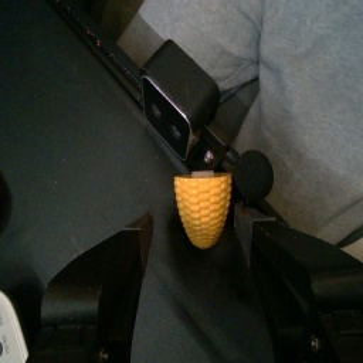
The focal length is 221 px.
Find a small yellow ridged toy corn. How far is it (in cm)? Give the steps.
Pixel: (203, 210)
Opposite edges: (179, 210), (228, 210)
Span in pixels = 228 − 179 = 49 px
Actual span ≈ 3.2 cm
Depth = focal length × actual span / span in pixels = 221 × 3.2 / 49 = 14.4 cm
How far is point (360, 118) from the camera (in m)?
0.273
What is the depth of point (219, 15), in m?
0.340
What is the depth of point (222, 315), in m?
0.161
